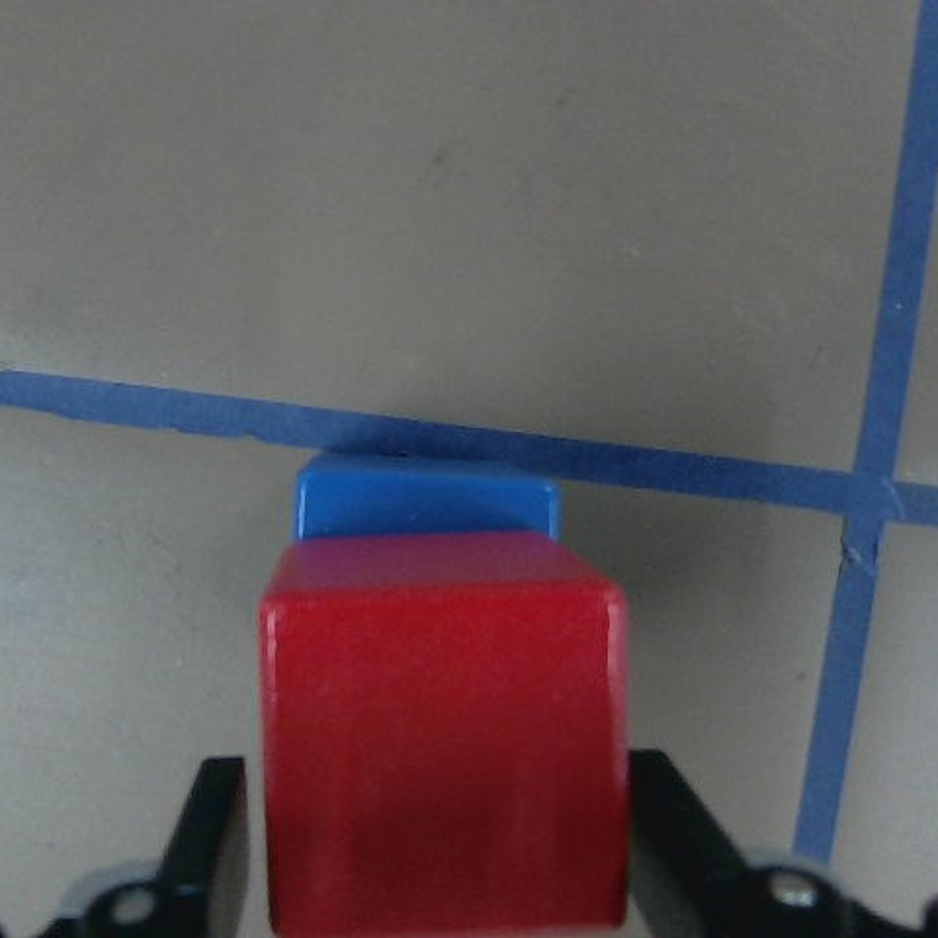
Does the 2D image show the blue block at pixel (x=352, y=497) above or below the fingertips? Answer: above
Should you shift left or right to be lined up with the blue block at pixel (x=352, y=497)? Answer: left
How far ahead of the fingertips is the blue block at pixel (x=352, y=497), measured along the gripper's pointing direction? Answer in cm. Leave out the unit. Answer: 1.6
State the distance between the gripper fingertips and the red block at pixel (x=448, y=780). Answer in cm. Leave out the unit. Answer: 3.7
